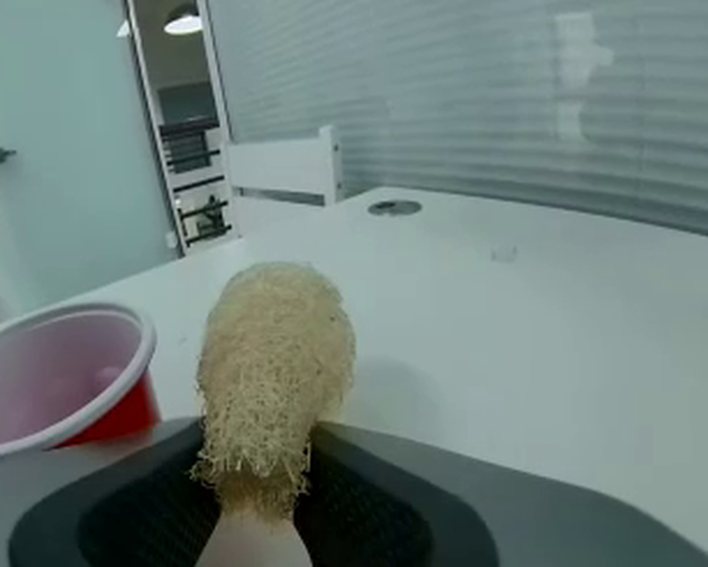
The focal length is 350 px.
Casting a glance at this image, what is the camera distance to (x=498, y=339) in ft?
0.670

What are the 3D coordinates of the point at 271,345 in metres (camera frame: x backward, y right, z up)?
(-0.100, -0.023, -0.019)

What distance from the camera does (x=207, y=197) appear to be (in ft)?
6.947

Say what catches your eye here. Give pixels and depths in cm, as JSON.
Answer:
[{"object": "brush", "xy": [271, 355], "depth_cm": 9.9}]

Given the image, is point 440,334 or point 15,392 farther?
point 440,334

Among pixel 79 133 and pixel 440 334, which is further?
pixel 79 133

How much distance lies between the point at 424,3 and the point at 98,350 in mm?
553

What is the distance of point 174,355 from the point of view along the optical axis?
0.199 meters

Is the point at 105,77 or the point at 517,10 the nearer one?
the point at 517,10

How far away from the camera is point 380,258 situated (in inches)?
12.29

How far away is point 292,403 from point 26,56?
1855mm

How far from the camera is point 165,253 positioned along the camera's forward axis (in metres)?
1.655

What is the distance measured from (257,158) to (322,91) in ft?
0.638

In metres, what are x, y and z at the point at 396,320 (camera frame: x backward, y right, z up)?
(-0.227, 0.027, -0.023)

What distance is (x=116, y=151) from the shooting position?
4.322 feet

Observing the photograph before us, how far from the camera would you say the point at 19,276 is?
1132 mm

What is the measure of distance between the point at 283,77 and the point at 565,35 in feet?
1.752

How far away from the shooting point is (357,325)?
225 millimetres
